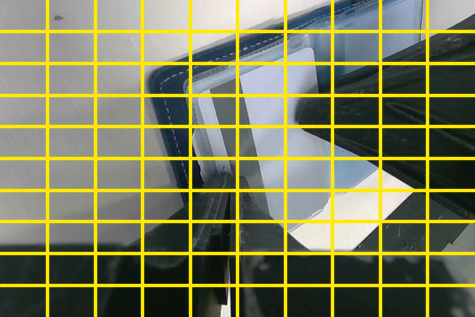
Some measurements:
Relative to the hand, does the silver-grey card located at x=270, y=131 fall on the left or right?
It's right for the silver-grey card located at x=270, y=131.
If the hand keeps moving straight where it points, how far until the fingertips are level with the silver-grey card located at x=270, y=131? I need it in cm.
2.0 cm.
